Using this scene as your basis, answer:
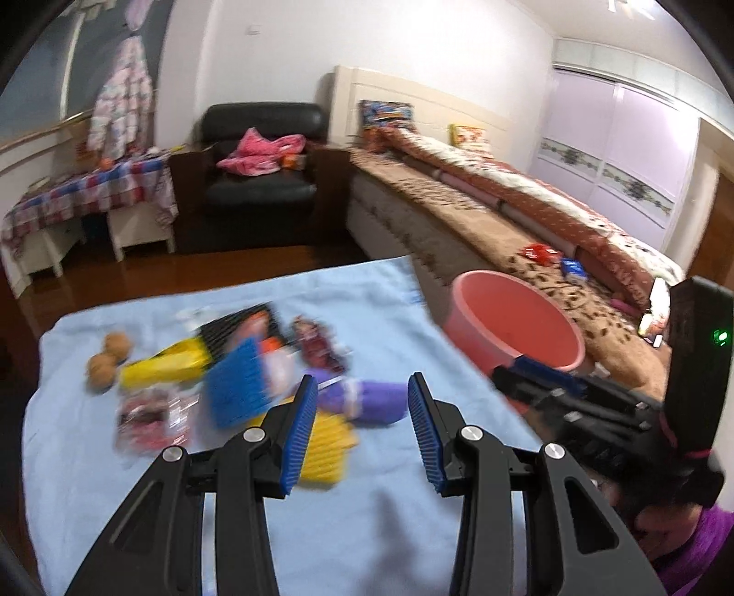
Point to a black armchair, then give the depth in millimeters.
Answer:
[262, 184], 1212 millimeters

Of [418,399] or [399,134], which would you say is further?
[399,134]

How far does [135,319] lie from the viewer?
256mm

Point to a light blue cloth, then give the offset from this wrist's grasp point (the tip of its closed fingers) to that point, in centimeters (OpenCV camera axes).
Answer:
[376, 312], offset (1.5, -3.4, 23.2)

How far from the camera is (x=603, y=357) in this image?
14.99 inches

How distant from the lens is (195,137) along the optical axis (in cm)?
133.9

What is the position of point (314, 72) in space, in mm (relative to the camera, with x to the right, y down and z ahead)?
(-353, -1656, 1401)

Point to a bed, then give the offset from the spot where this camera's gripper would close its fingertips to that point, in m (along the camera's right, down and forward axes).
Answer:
(482, 216), offset (0.363, -0.331, 0.654)

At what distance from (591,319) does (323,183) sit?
4.162 feet

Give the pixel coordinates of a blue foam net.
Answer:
(236, 390)

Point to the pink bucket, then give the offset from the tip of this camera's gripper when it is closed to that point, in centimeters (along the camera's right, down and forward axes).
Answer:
(505, 317), offset (26.0, -2.5, 34.6)

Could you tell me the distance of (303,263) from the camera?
1.341m

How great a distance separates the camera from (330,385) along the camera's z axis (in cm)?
23.9

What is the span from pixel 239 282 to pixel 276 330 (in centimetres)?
100.4

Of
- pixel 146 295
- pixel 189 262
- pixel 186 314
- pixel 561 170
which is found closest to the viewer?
pixel 186 314

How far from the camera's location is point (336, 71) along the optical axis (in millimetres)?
1359

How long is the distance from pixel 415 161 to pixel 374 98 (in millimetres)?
779

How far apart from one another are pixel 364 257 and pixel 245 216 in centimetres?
65.8

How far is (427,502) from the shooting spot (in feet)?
0.611

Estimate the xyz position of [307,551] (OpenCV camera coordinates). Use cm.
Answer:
(-4.1, 16.9, 14.2)

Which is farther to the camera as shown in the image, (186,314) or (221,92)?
(221,92)

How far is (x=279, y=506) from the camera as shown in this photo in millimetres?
166
